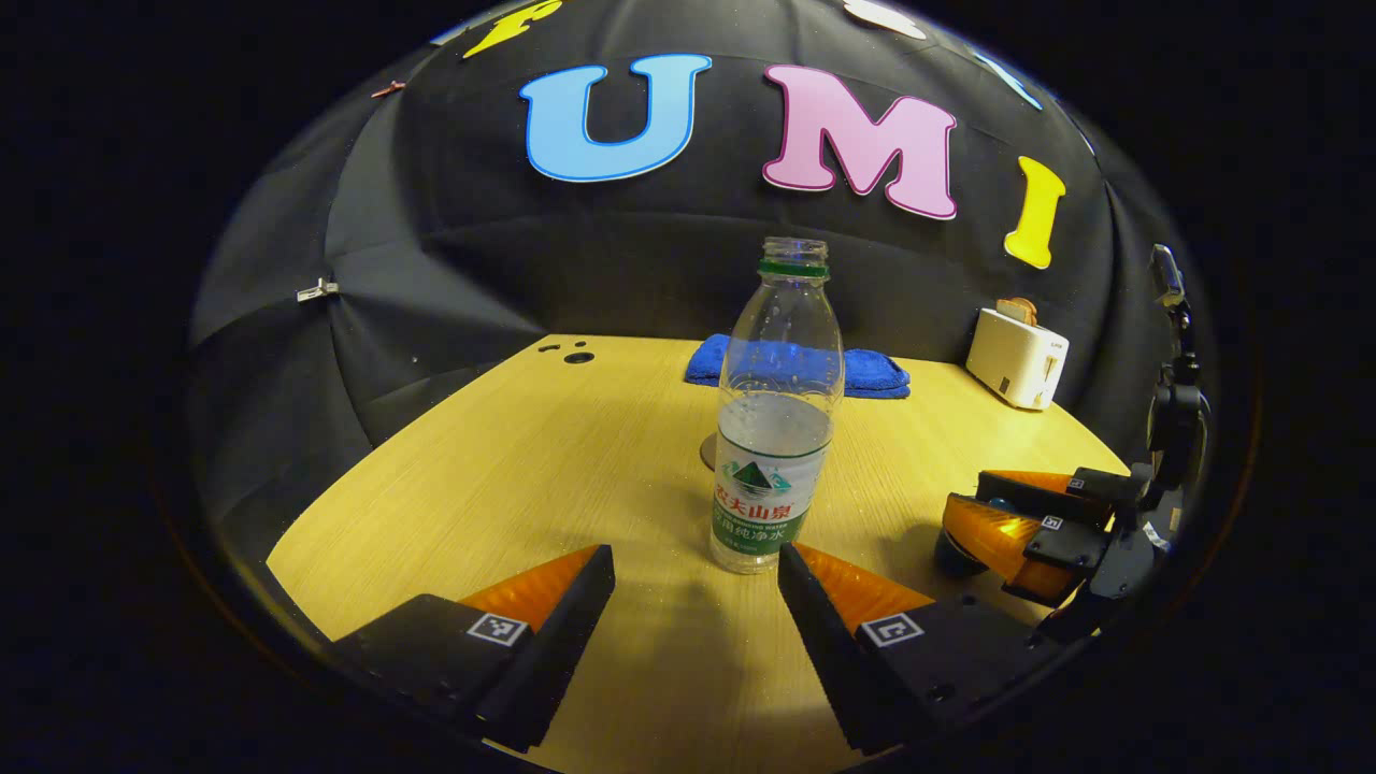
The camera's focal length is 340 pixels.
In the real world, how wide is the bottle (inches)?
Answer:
2.2 inches
